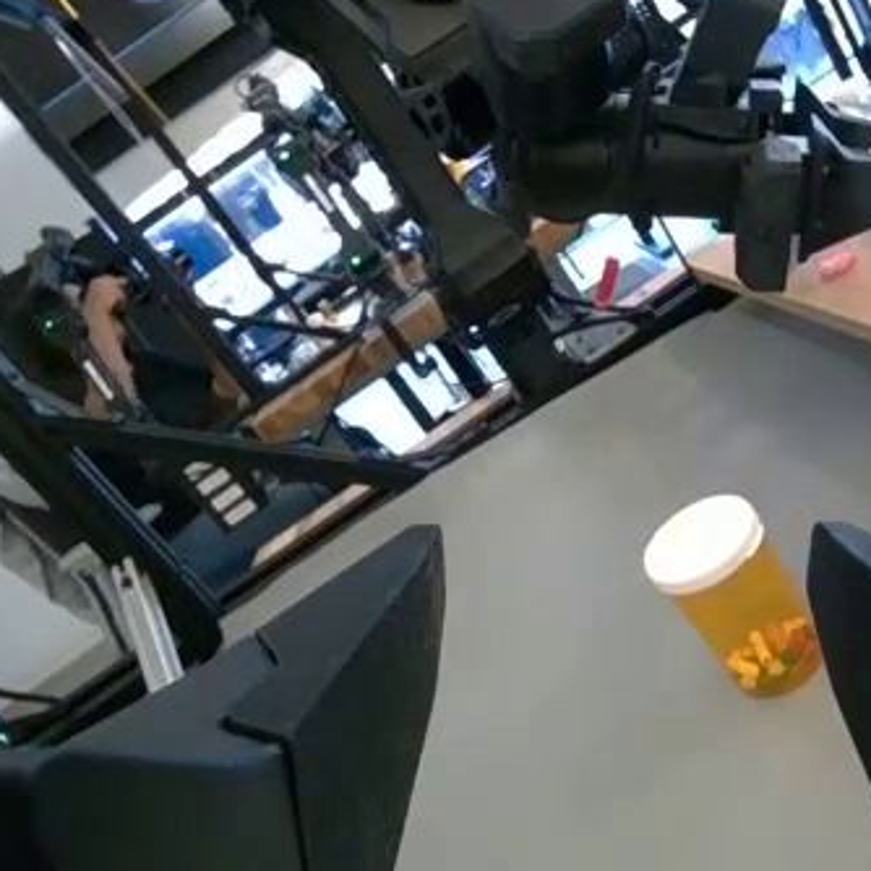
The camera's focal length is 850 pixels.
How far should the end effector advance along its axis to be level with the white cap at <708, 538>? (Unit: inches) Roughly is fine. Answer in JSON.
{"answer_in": 7}
